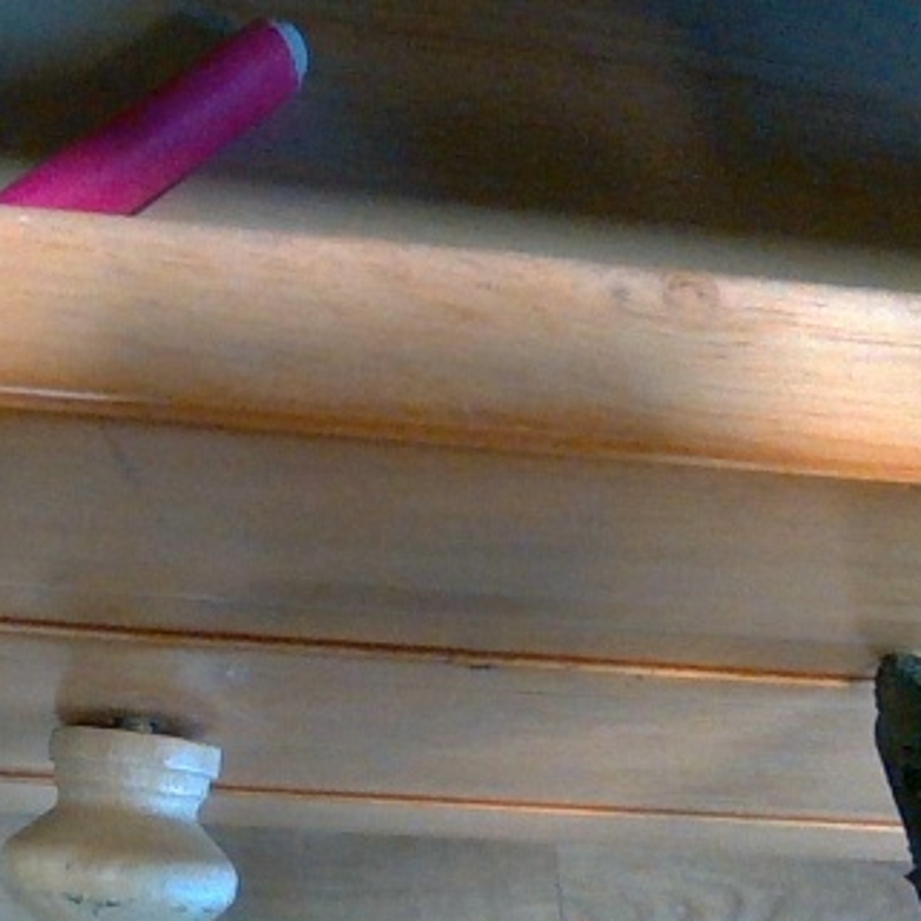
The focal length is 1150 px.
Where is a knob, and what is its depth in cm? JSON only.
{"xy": [121, 833], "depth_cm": 10.8}
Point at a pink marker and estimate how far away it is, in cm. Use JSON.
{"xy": [159, 124], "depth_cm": 18.7}
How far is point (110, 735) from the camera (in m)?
0.11
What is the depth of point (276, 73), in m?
0.20
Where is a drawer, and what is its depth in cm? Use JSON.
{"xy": [296, 339], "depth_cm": 6.6}
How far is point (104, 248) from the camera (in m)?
0.07
